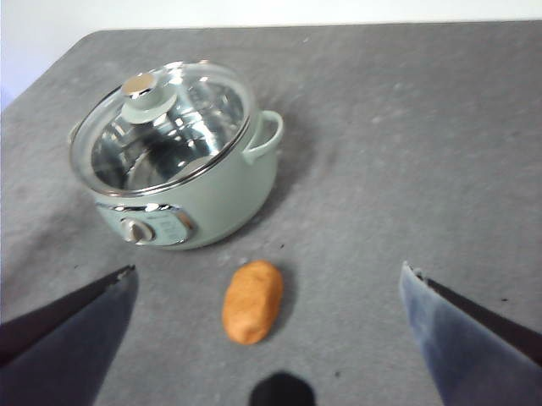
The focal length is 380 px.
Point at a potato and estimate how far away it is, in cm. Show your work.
Location: (252, 298)
Edge pixels: (243, 343), (260, 259)
Apparent size = sqrt((260 - 243)**2 + (343 - 259)**2) = 86 px
Actual size ~ 8.9 cm
Depth = focal length * actual size / apparent size = 380 * 8.9 / 86 = 39.3 cm
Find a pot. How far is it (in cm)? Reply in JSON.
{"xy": [174, 154], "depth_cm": 57.2}
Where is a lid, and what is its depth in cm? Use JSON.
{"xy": [175, 117], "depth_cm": 53.6}
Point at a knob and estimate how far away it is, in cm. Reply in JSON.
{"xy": [136, 232], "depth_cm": 44.3}
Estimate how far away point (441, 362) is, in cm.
11.0
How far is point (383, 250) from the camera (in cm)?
45.0
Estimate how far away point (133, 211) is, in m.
0.423
